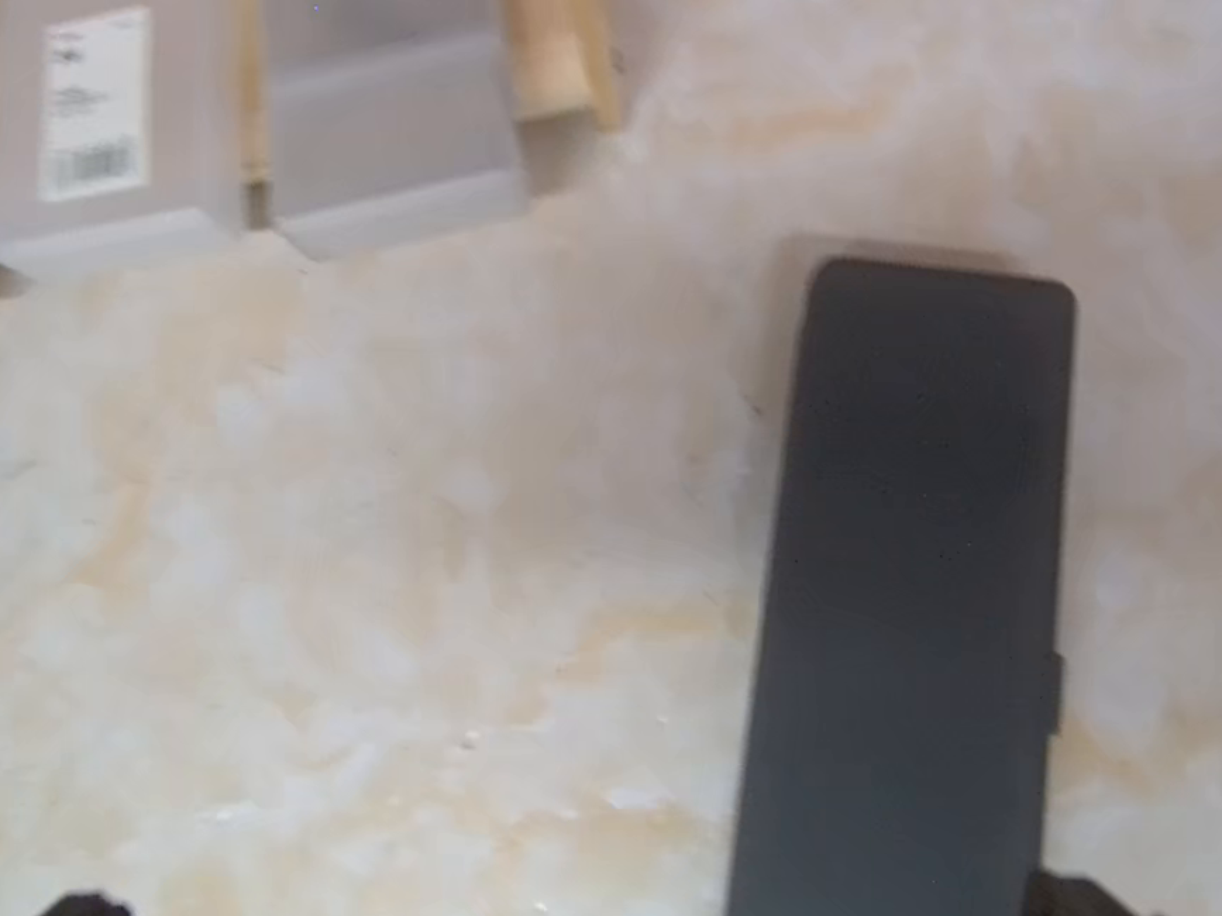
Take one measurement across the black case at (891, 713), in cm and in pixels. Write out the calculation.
Actual span: about 7.0 cm
Opposite edges: (753, 702), (1053, 728)
Apparent span = sqrt((1053 - 753)^2 + (728 - 702)^2) = 301 px
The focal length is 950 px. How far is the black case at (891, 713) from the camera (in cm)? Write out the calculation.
Distance from the camera = focal length * actual span / apparent span = 950 * 7.0 / 301 = 22.1 cm
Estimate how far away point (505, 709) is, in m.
0.27
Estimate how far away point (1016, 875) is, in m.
0.22
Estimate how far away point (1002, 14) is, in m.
0.31
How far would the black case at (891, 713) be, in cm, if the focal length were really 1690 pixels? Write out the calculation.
Distance from the camera = focal length * actual span / apparent span = 1690 * 7.0 / 301 = 39.3 cm
